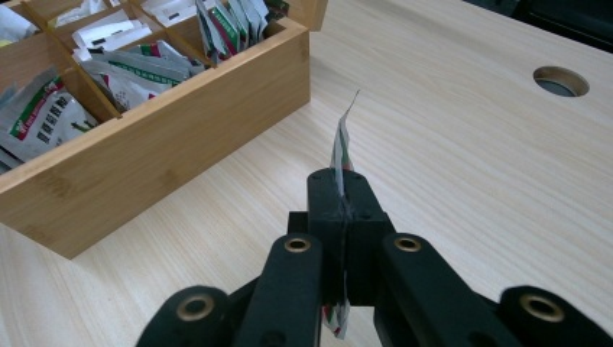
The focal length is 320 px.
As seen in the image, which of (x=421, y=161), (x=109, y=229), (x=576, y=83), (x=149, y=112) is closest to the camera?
(x=149, y=112)

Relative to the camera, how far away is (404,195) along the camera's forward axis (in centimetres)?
24.0

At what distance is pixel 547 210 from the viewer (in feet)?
0.754

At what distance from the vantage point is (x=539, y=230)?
0.724 feet

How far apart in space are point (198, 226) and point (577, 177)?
0.295m

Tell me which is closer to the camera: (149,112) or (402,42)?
(149,112)

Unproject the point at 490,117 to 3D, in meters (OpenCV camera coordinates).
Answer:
(0.170, -0.051, 0.287)

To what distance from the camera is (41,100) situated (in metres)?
0.203

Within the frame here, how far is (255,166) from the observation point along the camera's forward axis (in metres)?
0.259

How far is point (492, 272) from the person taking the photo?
0.669 ft

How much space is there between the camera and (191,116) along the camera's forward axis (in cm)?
21.5

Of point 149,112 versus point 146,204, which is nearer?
point 149,112

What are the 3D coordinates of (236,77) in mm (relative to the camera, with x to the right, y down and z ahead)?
(-49, -68, 222)

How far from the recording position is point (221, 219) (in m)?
0.231

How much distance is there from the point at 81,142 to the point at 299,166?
0.483 ft

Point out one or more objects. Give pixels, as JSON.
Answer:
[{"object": "sachet", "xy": [341, 148]}]

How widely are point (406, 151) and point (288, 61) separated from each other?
0.123 m

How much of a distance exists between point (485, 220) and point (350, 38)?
0.825 ft
